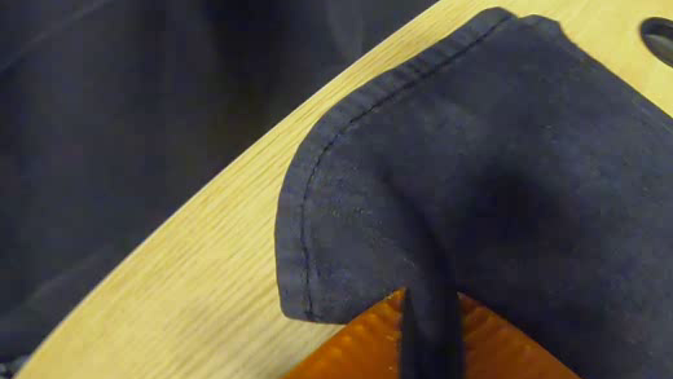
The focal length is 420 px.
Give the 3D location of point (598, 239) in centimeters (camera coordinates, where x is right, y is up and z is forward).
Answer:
(9.8, -2.6, 13.5)

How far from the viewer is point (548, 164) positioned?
0.15 meters

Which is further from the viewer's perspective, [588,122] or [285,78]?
[285,78]

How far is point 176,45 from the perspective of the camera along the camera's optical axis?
0.42 m

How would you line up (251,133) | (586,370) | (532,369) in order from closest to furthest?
1. (532,369)
2. (586,370)
3. (251,133)

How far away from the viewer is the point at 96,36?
0.36 m

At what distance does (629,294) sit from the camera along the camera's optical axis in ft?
0.41

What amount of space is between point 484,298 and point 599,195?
0.07 meters

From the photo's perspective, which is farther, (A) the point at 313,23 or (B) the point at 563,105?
(A) the point at 313,23

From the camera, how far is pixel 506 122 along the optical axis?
164 mm

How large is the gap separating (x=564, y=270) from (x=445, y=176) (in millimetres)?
63

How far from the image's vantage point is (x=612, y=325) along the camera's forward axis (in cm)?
12.0

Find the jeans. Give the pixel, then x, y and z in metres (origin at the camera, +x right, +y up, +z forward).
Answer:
[590,228], at (0.097, -0.020, 0.138)

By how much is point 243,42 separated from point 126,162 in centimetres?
24.9

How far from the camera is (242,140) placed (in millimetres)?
619

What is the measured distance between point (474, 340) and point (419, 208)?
63 mm

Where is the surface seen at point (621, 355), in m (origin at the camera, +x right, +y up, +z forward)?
(0.097, -0.075, 0.114)

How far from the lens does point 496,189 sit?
153 mm
